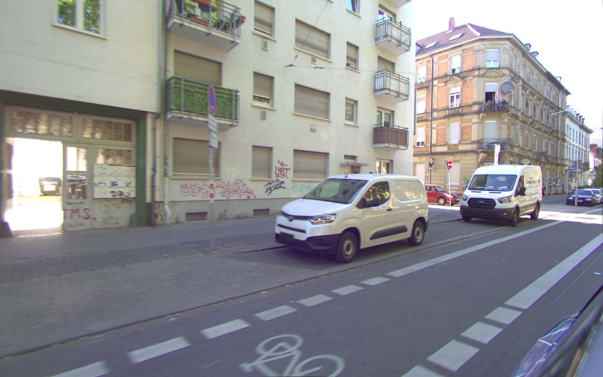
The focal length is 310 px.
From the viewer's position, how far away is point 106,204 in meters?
9.28

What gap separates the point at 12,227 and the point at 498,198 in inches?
619

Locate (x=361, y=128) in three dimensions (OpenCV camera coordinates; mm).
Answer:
(3304, -2796, 16130)

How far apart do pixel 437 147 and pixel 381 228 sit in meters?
29.7

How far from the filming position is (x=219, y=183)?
1118 centimetres

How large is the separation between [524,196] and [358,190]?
10.2 metres

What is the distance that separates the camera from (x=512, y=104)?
30.6 m

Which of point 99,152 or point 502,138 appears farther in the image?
point 502,138

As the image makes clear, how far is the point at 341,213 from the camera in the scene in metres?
6.20

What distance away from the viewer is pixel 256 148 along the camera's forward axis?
1231 cm

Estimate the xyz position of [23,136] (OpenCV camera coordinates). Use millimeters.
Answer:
(-7097, -1202, 8086)

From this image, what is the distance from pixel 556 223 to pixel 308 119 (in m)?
11.0

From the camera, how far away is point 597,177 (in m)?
66.9

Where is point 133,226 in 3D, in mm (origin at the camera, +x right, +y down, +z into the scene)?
(-4878, 1197, 9266)

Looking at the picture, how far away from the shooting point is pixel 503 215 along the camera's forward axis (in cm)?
1201

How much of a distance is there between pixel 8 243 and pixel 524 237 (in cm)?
1337

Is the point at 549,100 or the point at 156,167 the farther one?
the point at 549,100

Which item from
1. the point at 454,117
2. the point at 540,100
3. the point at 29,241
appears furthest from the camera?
the point at 540,100

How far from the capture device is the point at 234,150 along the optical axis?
37.8ft

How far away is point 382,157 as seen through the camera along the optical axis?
57.6ft

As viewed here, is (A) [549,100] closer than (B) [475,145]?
No

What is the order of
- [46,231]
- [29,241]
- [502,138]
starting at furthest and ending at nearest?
[502,138] → [46,231] → [29,241]

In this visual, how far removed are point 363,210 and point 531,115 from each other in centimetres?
3893
